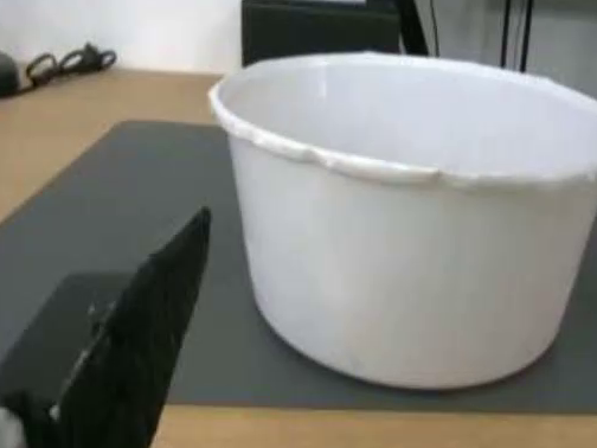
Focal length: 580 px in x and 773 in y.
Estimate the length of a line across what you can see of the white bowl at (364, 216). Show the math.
Actual size ≈ 17.2 cm
Edges: (239, 201), (585, 244)
Apparent size = sqrt((585 - 239)^2 + (244 - 201)^2) = 349 px
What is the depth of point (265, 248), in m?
0.287
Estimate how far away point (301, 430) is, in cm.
26.3
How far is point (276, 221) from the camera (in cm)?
27.0
